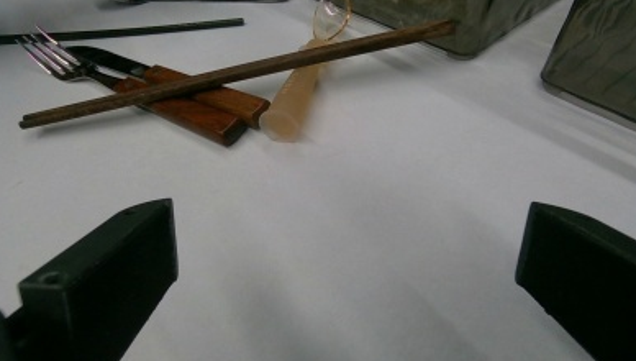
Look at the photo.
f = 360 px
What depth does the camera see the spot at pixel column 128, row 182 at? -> 17.5 centimeters
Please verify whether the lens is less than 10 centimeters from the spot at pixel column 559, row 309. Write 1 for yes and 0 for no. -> 1
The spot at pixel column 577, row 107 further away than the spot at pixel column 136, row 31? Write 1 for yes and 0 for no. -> 0
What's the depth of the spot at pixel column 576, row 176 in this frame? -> 14.9 centimeters
